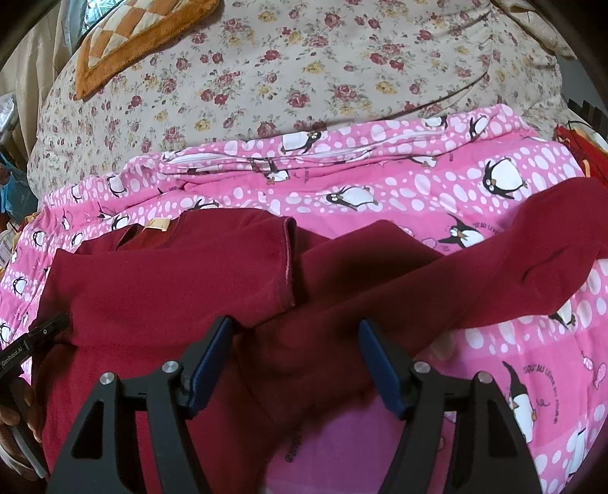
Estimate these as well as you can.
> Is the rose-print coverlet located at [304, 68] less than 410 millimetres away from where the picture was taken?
yes
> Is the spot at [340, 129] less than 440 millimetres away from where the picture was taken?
yes
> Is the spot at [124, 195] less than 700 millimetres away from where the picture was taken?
yes
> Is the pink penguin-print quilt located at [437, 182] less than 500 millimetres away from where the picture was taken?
yes
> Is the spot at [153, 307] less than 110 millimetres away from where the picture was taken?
no
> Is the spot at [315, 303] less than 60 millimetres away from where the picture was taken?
no
